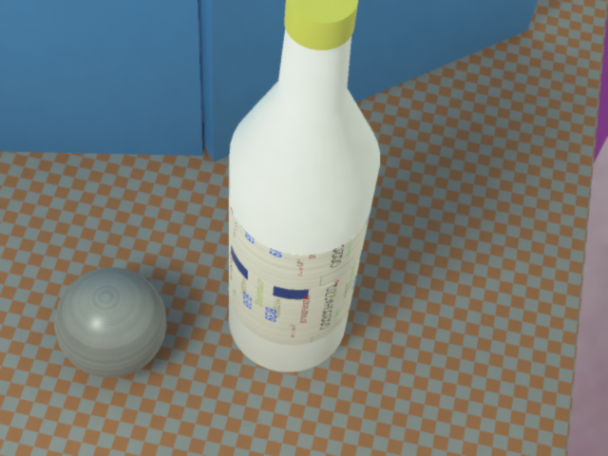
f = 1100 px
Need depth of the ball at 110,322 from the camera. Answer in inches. 25.0 inches
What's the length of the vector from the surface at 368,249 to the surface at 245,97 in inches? 5.2 inches
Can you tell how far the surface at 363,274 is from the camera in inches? 28.9 inches
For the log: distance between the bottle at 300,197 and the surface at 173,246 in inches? 8.9 inches
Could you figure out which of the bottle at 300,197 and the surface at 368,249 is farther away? the surface at 368,249
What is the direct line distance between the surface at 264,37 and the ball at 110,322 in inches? 7.8 inches
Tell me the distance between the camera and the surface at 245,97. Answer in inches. 28.6 inches
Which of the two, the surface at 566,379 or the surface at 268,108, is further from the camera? the surface at 566,379
